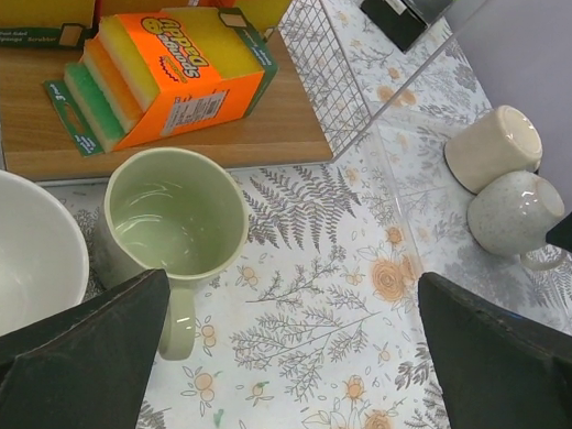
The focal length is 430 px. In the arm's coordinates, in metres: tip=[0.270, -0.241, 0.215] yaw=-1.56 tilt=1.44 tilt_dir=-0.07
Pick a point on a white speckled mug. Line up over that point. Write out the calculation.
White speckled mug: at (514, 213)
Spot straight below the gripper: (180, 361)
Gap right in the picture ≈ 0.343 m
Gap up in the picture ≈ 0.200 m
Picture right, in the arm's axes = (cos(yaw), sin(yaw)) = (cos(-1.56), sin(-1.56)) = (0.011, -1.000)
Picture up, in the arm's axes = (-sin(yaw), cos(yaw)) = (1.000, 0.011)
Move = gap right * picture right + gap up * picture up = 0.343 * (0.011, -1.000) + 0.200 * (1.000, 0.011) = (0.204, -0.341) m
Target = tip + move = (0.270, -0.241) + (0.204, -0.341) = (0.474, -0.582) m
Length of the move = sqrt(0.204^2 + (-0.341)^2) = 0.397 m
Lined up already (within 0.02 m)? 0.397 >= 0.02, so no
